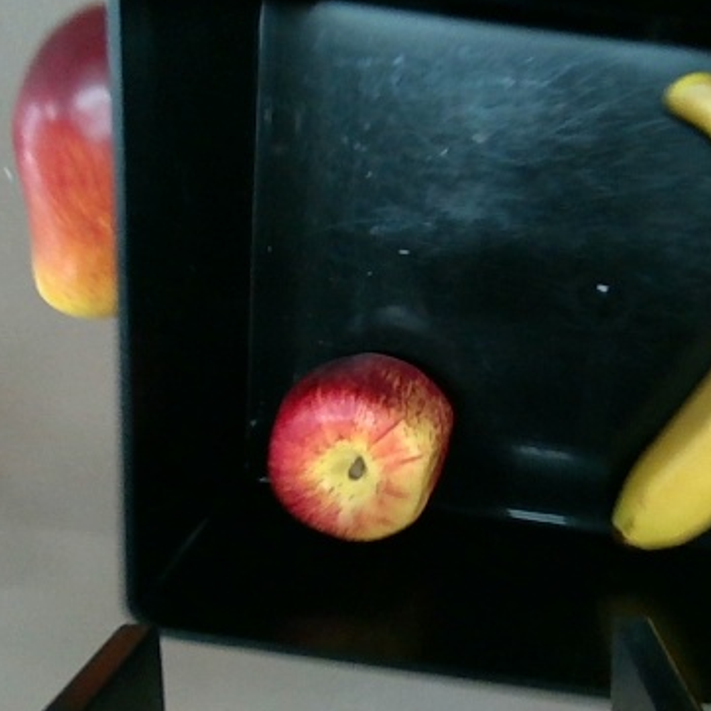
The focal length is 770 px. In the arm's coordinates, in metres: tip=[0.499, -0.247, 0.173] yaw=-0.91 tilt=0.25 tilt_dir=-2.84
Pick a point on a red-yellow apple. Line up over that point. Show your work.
Red-yellow apple: pixel (359, 446)
Where the gripper would land: (451, 363)
Gap right in the picture ≈ -0.029 m
Gap up in the picture ≈ -0.010 m
Picture right, in the arm's axes = (cos(yaw), sin(yaw)) = (cos(-0.91), sin(-0.91)) = (0.614, -0.790)
Picture up, in the arm's axes = (-sin(yaw), cos(yaw)) = (0.790, 0.614)
Move = gap right · picture right + gap up · picture up = -0.029 · (0.614, -0.790) + (-0.010) · (0.790, 0.614) = (-0.026, 0.017) m
Goal = tip + move = (0.499, -0.247) + (-0.026, 0.017) = (0.473, -0.230) m
Length of the move = √((-0.026)² + 0.017²) = 0.031 m
Lined up before moving (within 0.02 m)? 0.031 ≥ 0.02, so no
